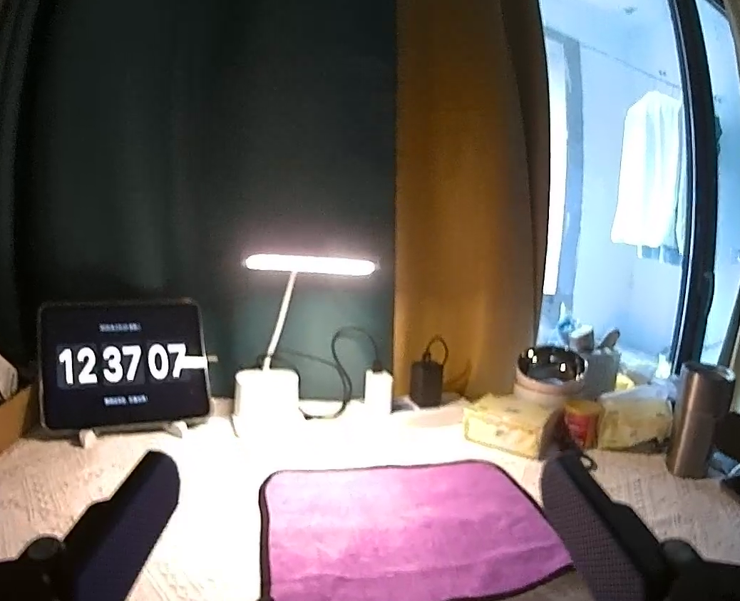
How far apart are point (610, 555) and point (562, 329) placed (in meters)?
0.735

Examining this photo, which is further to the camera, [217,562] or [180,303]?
[180,303]

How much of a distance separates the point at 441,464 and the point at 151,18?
0.776 m

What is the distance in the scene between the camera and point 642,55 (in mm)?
2013

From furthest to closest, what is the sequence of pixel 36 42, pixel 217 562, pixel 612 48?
pixel 612 48 → pixel 36 42 → pixel 217 562

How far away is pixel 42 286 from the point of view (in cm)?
54.0

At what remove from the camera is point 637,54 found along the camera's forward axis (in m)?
2.042

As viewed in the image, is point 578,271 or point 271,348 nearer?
point 271,348

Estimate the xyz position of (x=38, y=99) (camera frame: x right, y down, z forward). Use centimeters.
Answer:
(-50.3, -32.5, 47.6)

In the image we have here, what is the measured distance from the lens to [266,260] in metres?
0.454

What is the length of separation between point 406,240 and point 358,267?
189mm

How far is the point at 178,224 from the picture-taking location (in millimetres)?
604

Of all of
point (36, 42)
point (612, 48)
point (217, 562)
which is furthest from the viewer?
point (612, 48)

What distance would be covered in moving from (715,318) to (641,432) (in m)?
0.901

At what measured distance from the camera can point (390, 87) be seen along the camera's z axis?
618mm

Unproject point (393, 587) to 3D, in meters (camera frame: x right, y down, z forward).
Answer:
(0.021, 0.234, 0.302)

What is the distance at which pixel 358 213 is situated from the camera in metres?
0.648

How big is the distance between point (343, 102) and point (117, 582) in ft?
2.126

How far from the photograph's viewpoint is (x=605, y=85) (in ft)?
6.948

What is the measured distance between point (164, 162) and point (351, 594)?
0.602m

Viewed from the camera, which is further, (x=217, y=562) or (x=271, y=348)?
(x=271, y=348)

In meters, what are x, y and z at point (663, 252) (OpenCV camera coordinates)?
(1.445, -0.262, 1.795)

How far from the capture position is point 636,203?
5.960 feet
